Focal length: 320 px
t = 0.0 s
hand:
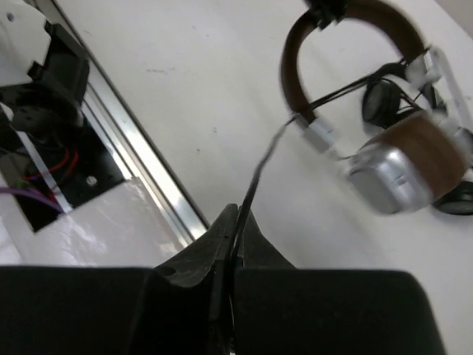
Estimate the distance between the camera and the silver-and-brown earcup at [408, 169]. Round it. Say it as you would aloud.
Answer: Twenty-four centimetres
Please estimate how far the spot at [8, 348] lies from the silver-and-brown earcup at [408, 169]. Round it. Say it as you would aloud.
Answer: Twenty-six centimetres
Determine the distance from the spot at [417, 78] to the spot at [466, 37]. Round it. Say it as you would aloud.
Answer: Fifty-three centimetres
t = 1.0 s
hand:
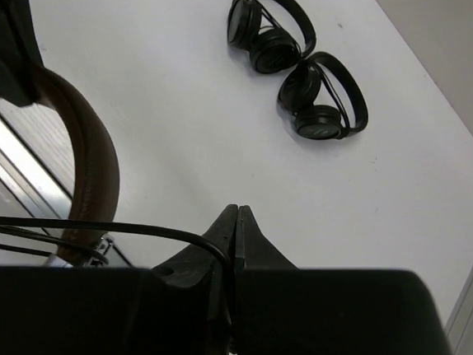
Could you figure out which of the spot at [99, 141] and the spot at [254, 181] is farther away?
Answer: The spot at [254, 181]
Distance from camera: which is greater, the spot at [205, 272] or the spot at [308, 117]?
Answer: The spot at [308, 117]
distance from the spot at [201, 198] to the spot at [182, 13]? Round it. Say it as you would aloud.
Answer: Twenty-eight centimetres
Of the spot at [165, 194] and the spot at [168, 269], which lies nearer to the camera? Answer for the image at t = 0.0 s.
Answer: The spot at [168, 269]
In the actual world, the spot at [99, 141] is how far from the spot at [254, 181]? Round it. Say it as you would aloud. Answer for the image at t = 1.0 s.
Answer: Thirty-two centimetres
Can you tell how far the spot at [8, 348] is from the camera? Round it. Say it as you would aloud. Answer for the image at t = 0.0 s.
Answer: Three centimetres
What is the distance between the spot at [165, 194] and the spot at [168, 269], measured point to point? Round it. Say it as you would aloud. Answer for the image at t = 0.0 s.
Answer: Thirty-five centimetres
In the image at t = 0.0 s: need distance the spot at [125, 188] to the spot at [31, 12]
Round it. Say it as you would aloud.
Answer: Twenty-one centimetres
